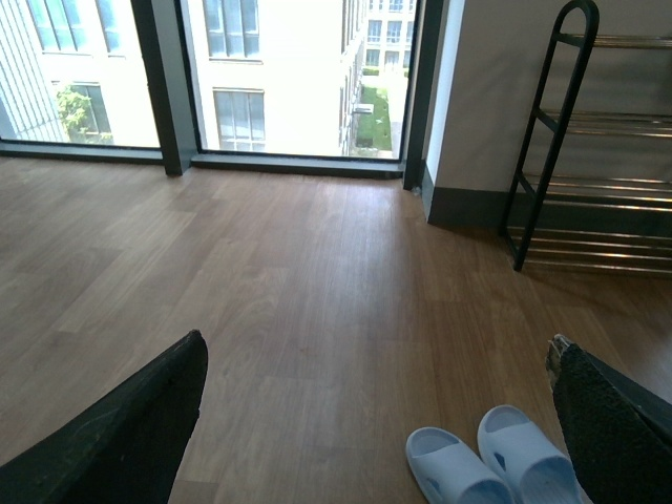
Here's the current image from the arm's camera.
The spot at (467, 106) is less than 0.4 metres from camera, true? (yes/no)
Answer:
no
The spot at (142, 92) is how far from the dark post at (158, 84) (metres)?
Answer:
~0.317 metres
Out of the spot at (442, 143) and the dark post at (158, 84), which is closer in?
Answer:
the spot at (442, 143)
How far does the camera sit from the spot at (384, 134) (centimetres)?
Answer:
~169.9 centimetres
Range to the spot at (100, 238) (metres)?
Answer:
~1.149 metres
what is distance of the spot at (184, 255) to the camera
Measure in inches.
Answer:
~42.2 inches
